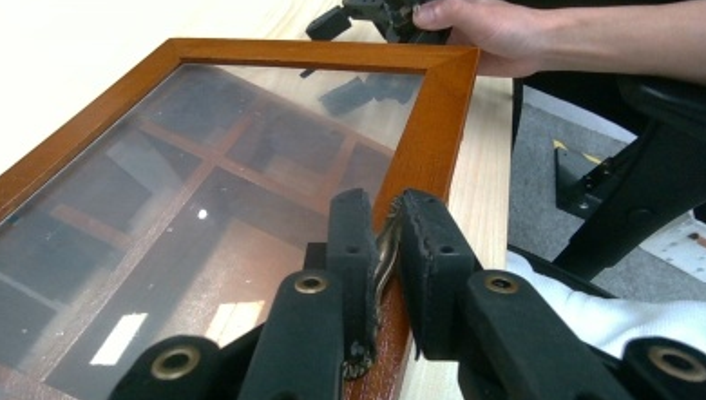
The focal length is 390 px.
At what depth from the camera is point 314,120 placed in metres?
0.213

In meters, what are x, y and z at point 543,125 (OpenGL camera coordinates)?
(0.849, 0.331, -1.758)

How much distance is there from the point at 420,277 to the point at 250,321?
0.080 meters

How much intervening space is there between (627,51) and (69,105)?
17.03 inches

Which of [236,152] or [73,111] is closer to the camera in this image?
[236,152]

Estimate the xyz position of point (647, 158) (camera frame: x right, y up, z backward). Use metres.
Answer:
(0.303, 0.043, -0.407)

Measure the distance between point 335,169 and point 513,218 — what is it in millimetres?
1328

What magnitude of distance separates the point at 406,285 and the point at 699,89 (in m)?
0.385

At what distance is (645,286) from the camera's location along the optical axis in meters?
1.380

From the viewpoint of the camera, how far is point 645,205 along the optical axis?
442 millimetres

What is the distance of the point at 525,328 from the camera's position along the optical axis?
0.061m

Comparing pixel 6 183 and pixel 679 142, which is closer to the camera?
pixel 6 183

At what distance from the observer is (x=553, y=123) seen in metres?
1.785

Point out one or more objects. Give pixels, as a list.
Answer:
- dark-tinted glass lid [171, 216]

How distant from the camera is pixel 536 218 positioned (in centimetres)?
141.9

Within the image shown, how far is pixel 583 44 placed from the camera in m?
0.324

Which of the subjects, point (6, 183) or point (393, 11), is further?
point (393, 11)

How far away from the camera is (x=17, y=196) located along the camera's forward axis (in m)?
0.183
